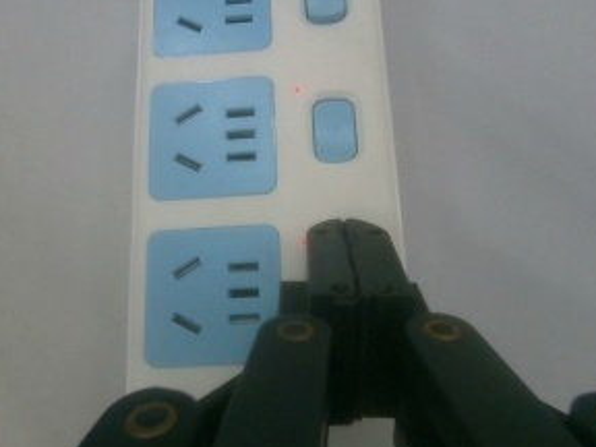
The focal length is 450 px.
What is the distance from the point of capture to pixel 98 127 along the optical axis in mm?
157

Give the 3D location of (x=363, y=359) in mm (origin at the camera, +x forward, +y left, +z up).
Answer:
(78, -11, -24)

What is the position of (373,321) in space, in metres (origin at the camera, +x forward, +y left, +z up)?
(0.077, -0.013, -0.017)

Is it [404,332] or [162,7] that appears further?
[162,7]

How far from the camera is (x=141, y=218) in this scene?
11.8 centimetres

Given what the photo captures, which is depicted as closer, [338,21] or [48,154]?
[338,21]

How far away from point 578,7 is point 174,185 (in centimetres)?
15.3

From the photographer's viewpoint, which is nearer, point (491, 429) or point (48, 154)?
point (491, 429)

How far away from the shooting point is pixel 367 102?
4.80 inches

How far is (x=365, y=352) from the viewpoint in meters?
0.08

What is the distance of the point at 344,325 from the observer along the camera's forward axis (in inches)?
3.04

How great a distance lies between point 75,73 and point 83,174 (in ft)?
0.13

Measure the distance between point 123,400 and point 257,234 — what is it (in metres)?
0.06

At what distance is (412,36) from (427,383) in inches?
5.22

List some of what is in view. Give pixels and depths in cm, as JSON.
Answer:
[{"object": "strip", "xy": [265, 187], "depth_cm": 11.8}]

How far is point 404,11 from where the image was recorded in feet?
0.53

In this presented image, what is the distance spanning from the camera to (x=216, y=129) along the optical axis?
12.2 cm

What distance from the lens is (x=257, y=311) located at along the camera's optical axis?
0.363 feet
